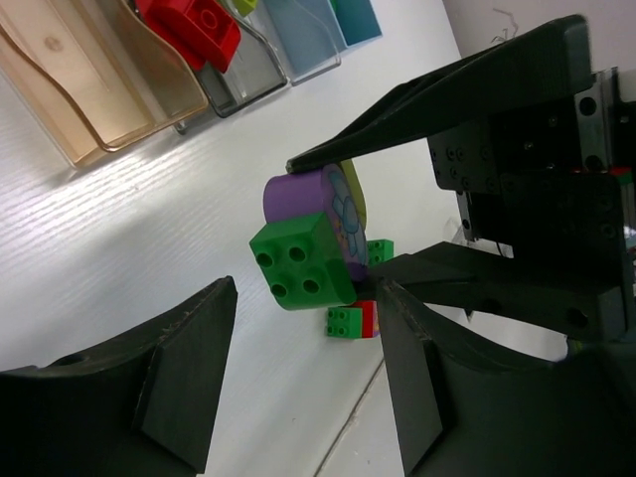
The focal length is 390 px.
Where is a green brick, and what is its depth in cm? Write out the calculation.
Position in the image: (296, 250)
Edges: (285, 220), (316, 307)
Apparent size = √((316 - 285)² + (307 - 220)²) = 92 px
Actual size ≈ 4.1 cm
Distance from the camera = focal length · actual size / apparent size = 390 · 4.1 / 92 = 17.4 cm
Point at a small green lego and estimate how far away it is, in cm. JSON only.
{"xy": [381, 248], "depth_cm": 45.3}
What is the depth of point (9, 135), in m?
0.23
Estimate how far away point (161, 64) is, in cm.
26.5
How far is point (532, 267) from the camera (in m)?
0.17
